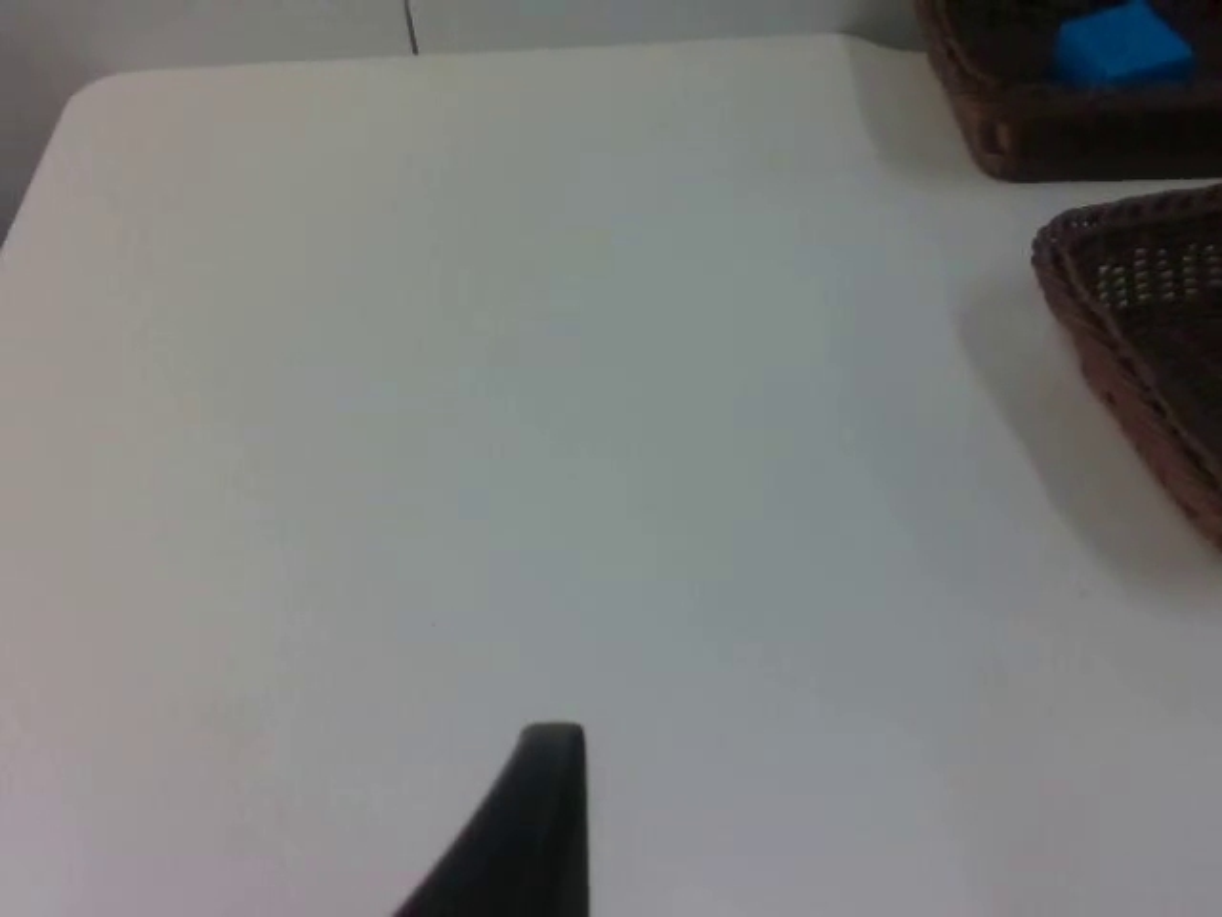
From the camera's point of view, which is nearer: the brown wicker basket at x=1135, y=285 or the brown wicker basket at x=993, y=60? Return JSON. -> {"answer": "brown wicker basket at x=1135, y=285"}
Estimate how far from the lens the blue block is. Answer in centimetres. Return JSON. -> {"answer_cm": 60.7}
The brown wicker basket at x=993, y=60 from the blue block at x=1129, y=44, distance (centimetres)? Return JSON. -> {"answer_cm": 10.3}
